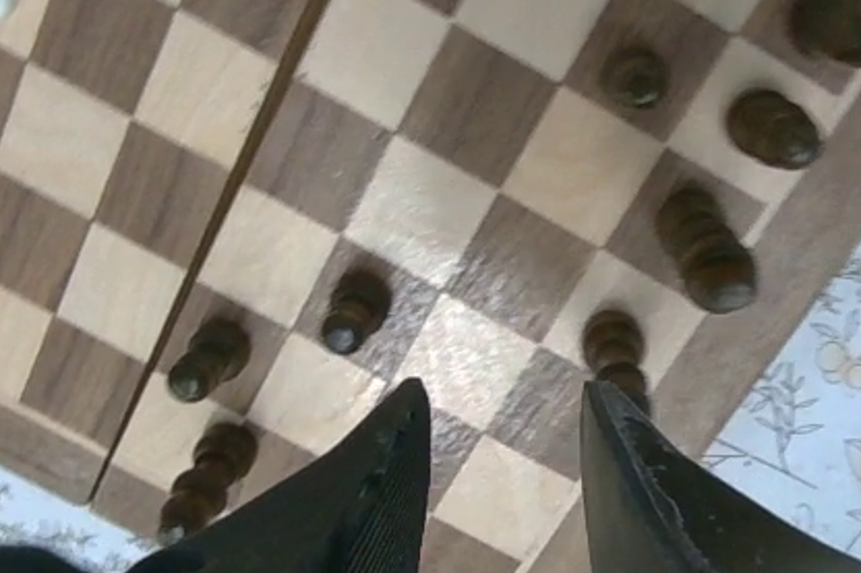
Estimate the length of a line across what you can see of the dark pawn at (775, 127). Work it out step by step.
True size ≈ 1.5 cm
Edge pixels: (759, 160), (790, 99)
Size in the image = √((790 - 759)² + (160 - 99)²) = 68 px
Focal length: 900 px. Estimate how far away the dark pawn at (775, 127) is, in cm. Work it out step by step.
Distance from the camera = focal length · true size / size in the image = 900 · 1.5 / 68 = 19.9 cm
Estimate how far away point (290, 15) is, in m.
0.216
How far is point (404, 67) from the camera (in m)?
0.218
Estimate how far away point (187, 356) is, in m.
0.225
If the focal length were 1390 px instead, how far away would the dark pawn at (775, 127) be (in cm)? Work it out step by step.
Distance from the camera = focal length · true size / size in the image = 1390 · 1.5 / 68 = 30.7 cm
